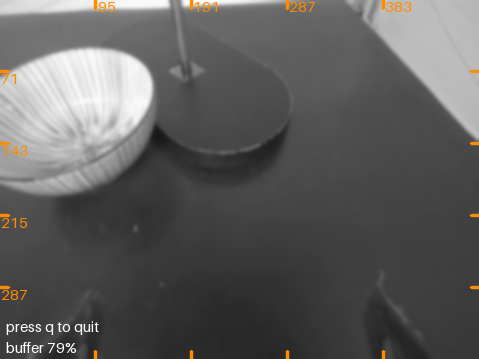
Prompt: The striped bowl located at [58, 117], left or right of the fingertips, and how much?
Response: left 5.4 inches

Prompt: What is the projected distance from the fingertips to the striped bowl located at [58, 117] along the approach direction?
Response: around 5.4 inches

